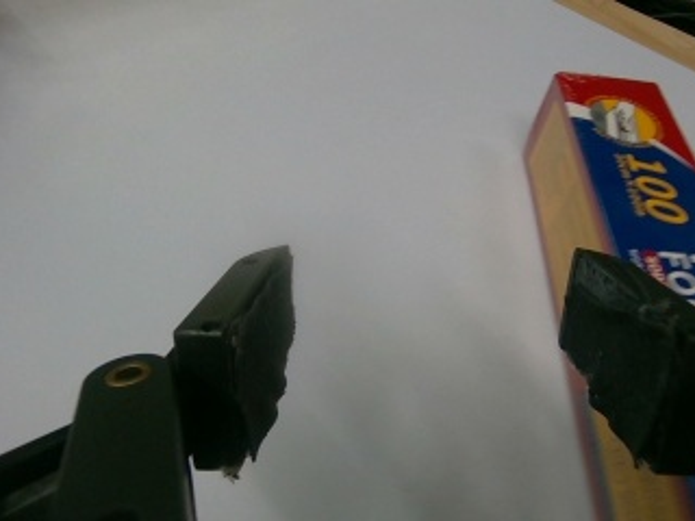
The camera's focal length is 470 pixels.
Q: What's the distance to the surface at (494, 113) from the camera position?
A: Approx. 28.8 centimeters.
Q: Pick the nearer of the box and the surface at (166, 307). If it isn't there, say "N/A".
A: The box.
